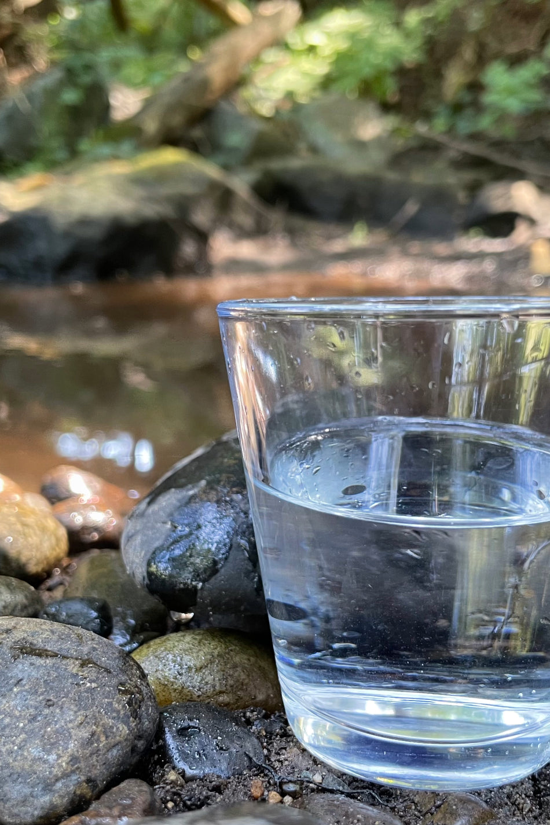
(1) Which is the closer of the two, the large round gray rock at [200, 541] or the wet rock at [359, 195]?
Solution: the large round gray rock
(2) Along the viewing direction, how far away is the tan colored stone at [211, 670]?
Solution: 28.1 cm
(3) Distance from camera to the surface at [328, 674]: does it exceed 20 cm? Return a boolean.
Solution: true
